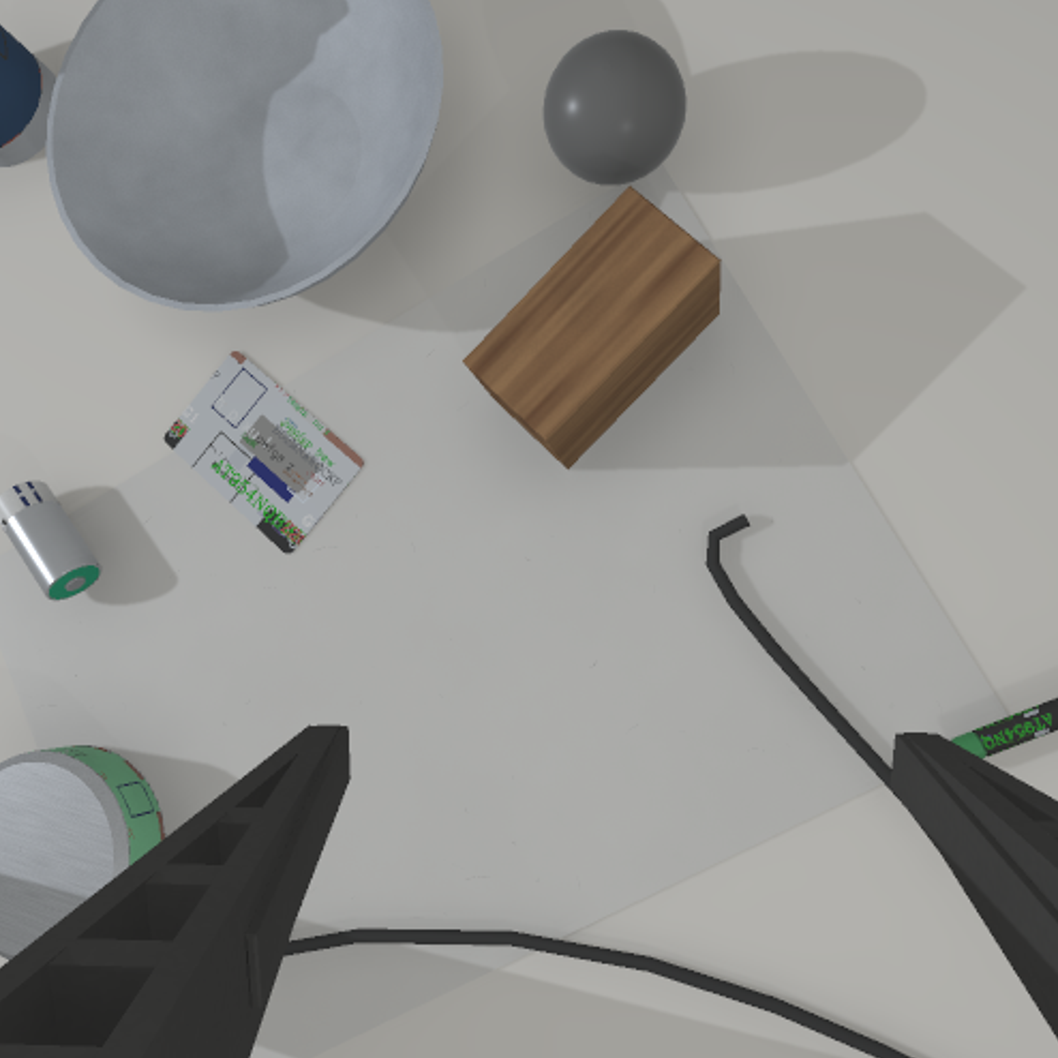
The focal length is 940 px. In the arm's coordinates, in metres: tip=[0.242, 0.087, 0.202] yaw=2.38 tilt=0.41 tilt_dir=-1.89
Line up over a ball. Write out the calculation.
Ball: pixel (613, 108)
Spot straight below the gripper: (680, 687)
Offset right in the picture ≈ -0.019 m
Offset up in the picture ≈ 0.214 m
Picture right, in the arm's axes = (cos(yaw), sin(yaw)) = (cos(2.38), sin(2.38)) = (-0.724, 0.690)
Picture up, in the arm's axes = (-sin(yaw), cos(yaw)) = (-0.690, -0.724)
Move = offset right × picture right + offset up × picture up = -0.019 × (-0.724, 0.690) + 0.214 × (-0.690, -0.724) = (-0.134, -0.168) m
Target = tip + move = (0.242, 0.087) + (-0.134, -0.168) = (0.108, -0.081) m
Distance to move = √((-0.134)² + (-0.168)²) = 0.215 m
Lined up to begin with (within 0.02 m)? 0.215 ≥ 0.02, so no
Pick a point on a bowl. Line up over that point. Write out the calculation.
Bowl: pixel (245, 114)
Spot straight below the gripper: (680, 687)
Offset right in the picture ≈ -0.197 m
Offset up in the picture ≈ 0.264 m
Picture right, in the arm's axes = (cos(yaw), sin(yaw)) = (cos(2.38), sin(2.38)) = (-0.724, 0.690)
Picture up, in the arm's axes = (-sin(yaw), cos(yaw)) = (-0.690, -0.724)
Move = offset right × picture right + offset up × picture up = -0.197 × (-0.724, 0.690) + 0.264 × (-0.690, -0.724) = (-0.040, -0.327) m
Target = tip + move = (0.242, 0.087) + (-0.040, -0.327) = (0.202, -0.240) m
Distance to move = √((-0.040)² + (-0.327)²) = 0.329 m
Lined up to begin with (within 0.02 m)? 0.329 ≥ 0.02, so no
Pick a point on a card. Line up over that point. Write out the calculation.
Card: pixel (264, 452)
Spot straight below the gripper: (680, 687)
Offset right in the picture ≈ -0.181 m
Offset up in the picture ≈ 0.101 m
Picture right, in the arm's axes = (cos(yaw), sin(yaw)) = (cos(2.38), sin(2.38)) = (-0.724, 0.690)
Picture up, in the arm's axes = (-sin(yaw), cos(yaw)) = (-0.690, -0.724)
Move = offset right × picture right + offset up × picture up = -0.181 × (-0.724, 0.690) + 0.101 × (-0.690, -0.724) = (0.061, -0.198) m
Target = tip + move = (0.242, 0.087) + (0.061, -0.198) = (0.303, -0.111) m
Distance to move = √(0.061² + (-0.198)²) = 0.207 m
Lined up to begin with (within 0.02 m)? 0.207 ≥ 0.02, so no
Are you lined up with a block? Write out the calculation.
Block: pixel (600, 326)
Spot straight below the gripper: (680, 687)
Offset right in the picture ≈ -0.025 m
Offset up in the picture ≈ 0.129 m
Picture right, in the arm's axes = (cos(yaw), sin(yaw)) = (cos(2.38), sin(2.38)) = (-0.724, 0.690)
Picture up, in the arm's axes = (-sin(yaw), cos(yaw)) = (-0.690, -0.724)
Move = offset right × picture right + offset up × picture up = -0.025 × (-0.724, 0.690) + 0.129 × (-0.690, -0.724) = (-0.071, -0.111) m
Target = tip + move = (0.242, 0.087) + (-0.071, -0.111) = (0.171, -0.024) m
Distance to move = √((-0.071)² + (-0.111)²) = 0.132 m
Lined up (within 0.02 m)? 0.132 ≥ 0.02, so no
